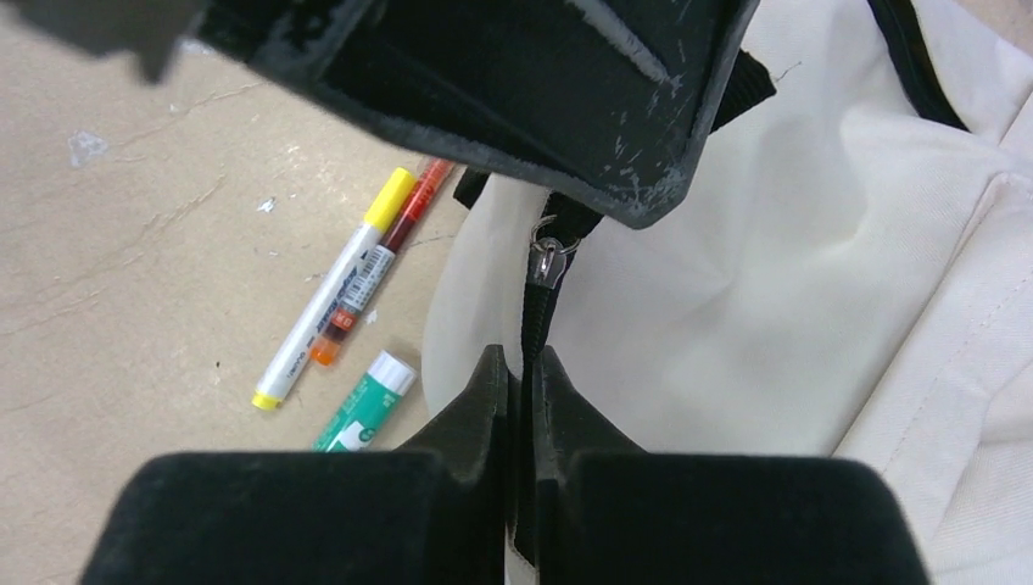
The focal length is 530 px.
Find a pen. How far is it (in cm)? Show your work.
Location: (285, 368)
Endpoints: (260, 407), (406, 171)
Size in the image = √((406 − 260)² + (407 − 171)²) = 278 px
Actual size ≈ 12.2 cm
Distance = focal length × actual size / size in the image = 530 × 12.2 / 278 = 23.3 cm
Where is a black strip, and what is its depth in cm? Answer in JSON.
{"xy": [927, 82], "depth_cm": 22.5}
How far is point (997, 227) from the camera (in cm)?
21.0
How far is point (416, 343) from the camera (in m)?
0.243
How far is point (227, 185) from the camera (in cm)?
24.4
